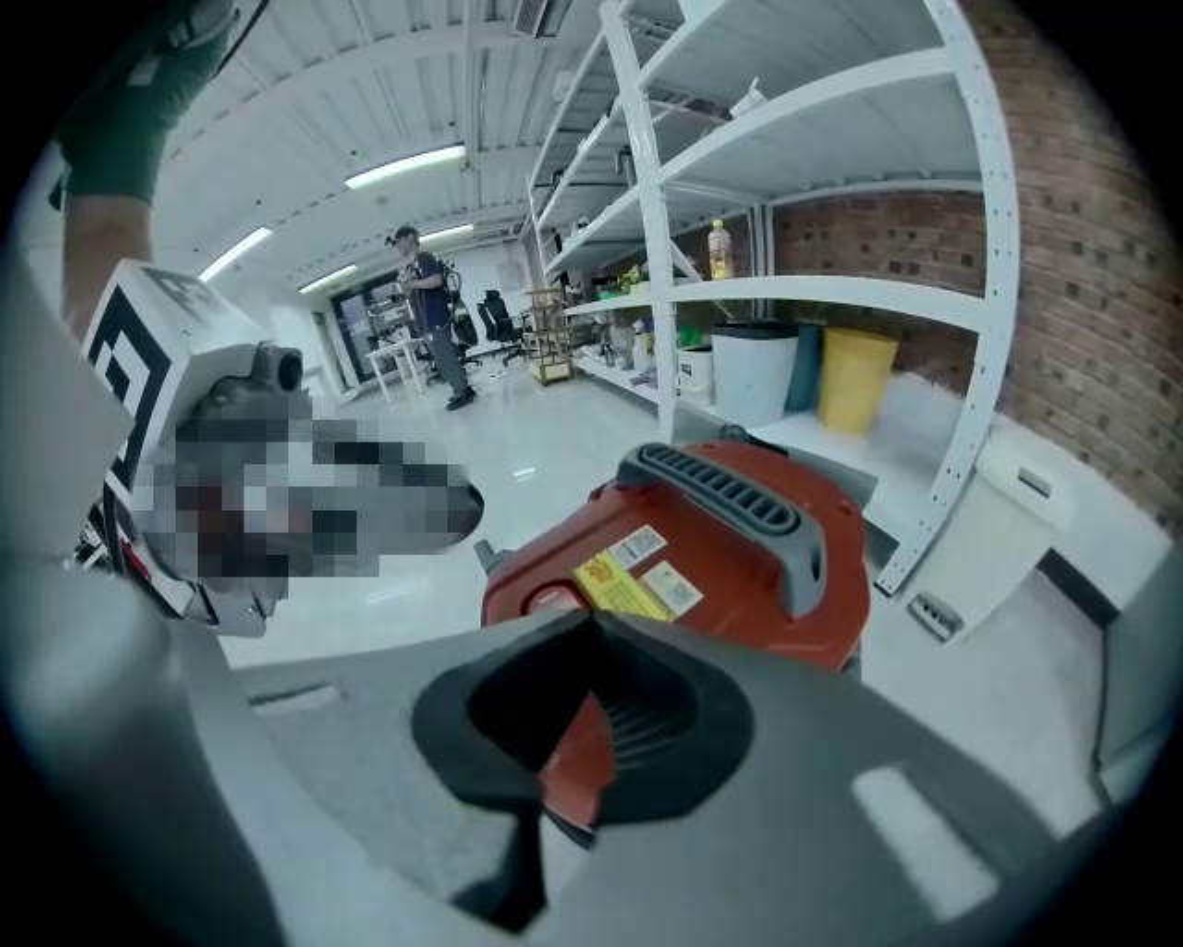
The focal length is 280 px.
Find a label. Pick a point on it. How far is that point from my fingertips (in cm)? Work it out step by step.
Where the fingertips would meet: at (578, 605), depth ~ 10.7 cm
Label: at (642, 541), depth ~ 17.1 cm
Ahead = object depth - fingertip depth = 17.1 - 10.7 = 6.4 cm
Right of the fingertips ~ 3.6 cm
Down from the fingertips ~ -1.1 cm
Straight-line distance = sqrt(ahead**2 + right**2 + down**2) = sqrt(6.4**2 + 3.6**2 + (-1.1)**2) = 7.4 cm
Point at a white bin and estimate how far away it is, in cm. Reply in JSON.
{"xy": [753, 354], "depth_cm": 64.8}
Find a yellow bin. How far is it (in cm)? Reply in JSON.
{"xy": [847, 405], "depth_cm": 63.0}
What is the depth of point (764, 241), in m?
0.91
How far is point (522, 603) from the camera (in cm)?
15.5
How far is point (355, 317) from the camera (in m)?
4.70
